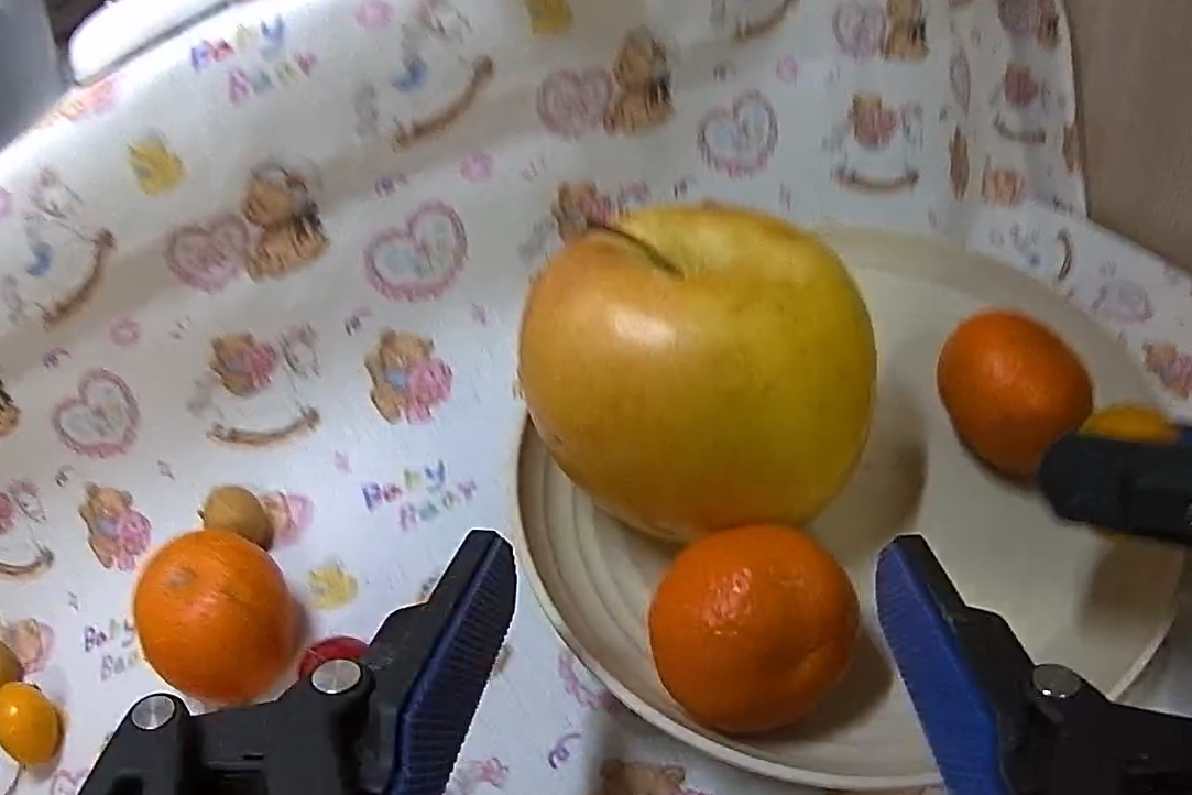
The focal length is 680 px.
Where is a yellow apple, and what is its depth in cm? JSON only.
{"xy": [696, 370], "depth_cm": 13.4}
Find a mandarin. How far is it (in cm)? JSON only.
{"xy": [751, 608], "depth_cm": 12.2}
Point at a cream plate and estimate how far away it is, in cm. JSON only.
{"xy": [1087, 598], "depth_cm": 15.1}
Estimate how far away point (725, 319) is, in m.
0.137
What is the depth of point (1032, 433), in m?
0.165
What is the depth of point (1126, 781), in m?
0.055
